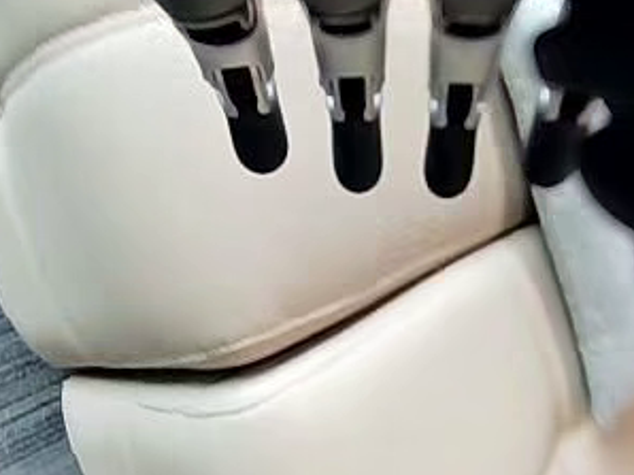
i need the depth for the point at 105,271 I'd estimate 40.7 cm.
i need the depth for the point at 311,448 I'd estimate 40.0 cm.
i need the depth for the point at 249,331 I'd estimate 38.2 cm.
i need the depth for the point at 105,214 I'd estimate 38.0 cm.
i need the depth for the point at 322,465 I'd estimate 40.1 cm.
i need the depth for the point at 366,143 I'd estimate 18.8 cm.
